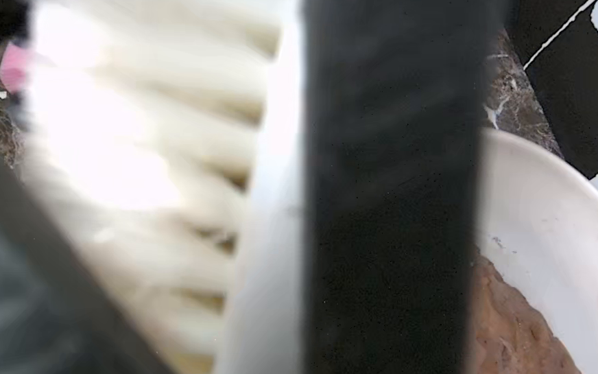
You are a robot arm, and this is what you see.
How far off is point (489, 285) from whoever took this picture? Report lengths in inches. Number only.

11.3

What's the distance to point (509, 200) from the camera position? Report lengths in inches. Number only.

11.8

I'm checking: point (498, 106) further than 10 inches from the camera?

yes

How far is point (575, 189) from me, looking through this camera? Report lengths in inches. Number only.

11.3

From the camera's viewpoint, is point (556, 284) closer in than point (524, 22)?

yes

What distance is point (500, 166) from the camera at? Report lengths in inches. Number only.

11.7

What is the true 3D distance from point (509, 200) to point (556, 284)? Report lengths in inches. Number only.

2.2

